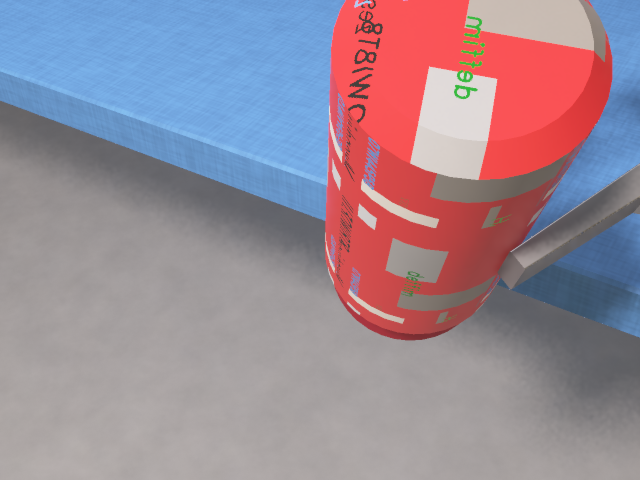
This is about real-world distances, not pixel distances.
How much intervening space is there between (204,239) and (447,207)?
130.9 cm

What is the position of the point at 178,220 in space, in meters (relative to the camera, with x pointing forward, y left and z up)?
(1.525, 0.255, 0.035)

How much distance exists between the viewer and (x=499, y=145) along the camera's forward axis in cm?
17.6

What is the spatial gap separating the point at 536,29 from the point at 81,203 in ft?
4.82

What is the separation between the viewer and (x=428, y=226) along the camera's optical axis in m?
0.21

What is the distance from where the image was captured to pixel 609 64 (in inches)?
7.43

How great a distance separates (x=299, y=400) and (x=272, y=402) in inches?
1.52

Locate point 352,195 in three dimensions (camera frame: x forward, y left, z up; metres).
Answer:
(0.218, -0.008, 0.011)

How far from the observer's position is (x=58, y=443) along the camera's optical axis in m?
1.16

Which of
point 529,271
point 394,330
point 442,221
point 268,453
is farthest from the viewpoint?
point 268,453

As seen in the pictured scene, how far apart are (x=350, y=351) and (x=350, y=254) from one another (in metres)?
1.03

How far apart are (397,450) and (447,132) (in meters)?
1.01

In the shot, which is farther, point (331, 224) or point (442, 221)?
point (331, 224)

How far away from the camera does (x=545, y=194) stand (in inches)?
8.01

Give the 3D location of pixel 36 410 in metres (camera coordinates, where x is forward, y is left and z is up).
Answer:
(1.208, 0.405, -0.244)

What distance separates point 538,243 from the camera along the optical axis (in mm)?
238

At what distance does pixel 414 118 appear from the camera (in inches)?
7.00

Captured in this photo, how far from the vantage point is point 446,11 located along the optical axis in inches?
7.39

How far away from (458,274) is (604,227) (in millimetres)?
51

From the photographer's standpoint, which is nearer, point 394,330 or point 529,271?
point 529,271

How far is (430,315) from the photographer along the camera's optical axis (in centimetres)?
27.3

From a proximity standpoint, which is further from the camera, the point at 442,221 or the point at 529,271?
the point at 529,271

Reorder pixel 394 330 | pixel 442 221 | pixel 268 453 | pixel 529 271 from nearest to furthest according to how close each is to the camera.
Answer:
pixel 442 221 → pixel 529 271 → pixel 394 330 → pixel 268 453
